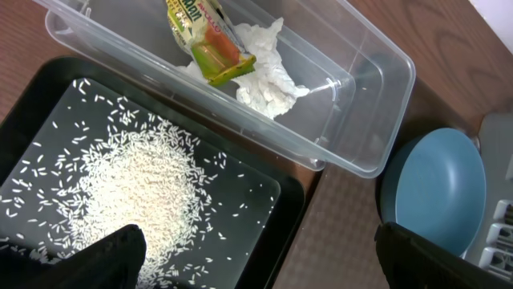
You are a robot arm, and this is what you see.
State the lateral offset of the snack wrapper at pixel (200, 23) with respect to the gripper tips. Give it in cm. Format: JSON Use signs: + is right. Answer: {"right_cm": -4.9}
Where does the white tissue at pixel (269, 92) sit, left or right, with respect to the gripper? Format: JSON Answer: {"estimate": "right"}
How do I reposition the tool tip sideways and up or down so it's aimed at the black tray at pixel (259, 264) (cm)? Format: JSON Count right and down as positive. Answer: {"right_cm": 0.2, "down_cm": 19.4}
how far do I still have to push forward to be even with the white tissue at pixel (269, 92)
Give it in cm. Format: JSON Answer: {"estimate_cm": 20.3}
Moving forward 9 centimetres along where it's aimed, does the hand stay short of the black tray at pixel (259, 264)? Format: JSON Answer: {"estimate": true}
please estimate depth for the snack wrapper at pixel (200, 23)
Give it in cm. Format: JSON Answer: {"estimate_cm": 22.3}
